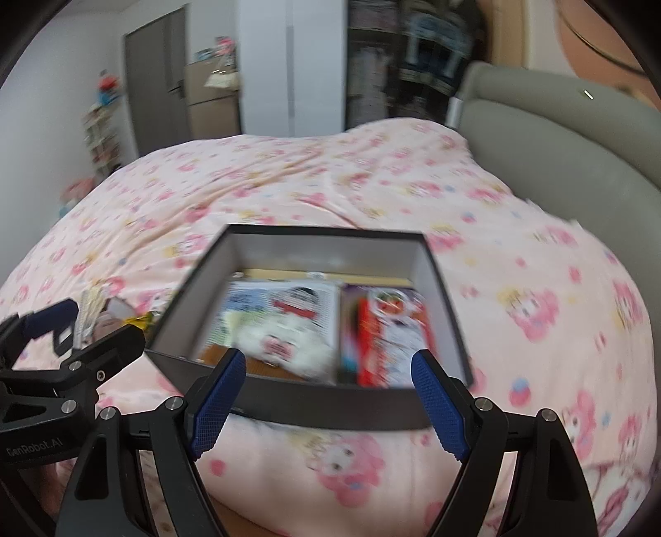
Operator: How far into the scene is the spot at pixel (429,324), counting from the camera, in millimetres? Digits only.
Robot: 289
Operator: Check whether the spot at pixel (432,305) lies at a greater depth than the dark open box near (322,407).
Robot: Yes.
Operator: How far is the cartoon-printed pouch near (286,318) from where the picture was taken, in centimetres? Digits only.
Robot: 27.0
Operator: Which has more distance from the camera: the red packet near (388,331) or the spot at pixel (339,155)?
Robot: spot at pixel (339,155)
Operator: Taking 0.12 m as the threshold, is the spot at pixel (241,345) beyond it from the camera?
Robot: Yes.
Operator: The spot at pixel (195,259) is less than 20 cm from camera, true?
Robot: No.
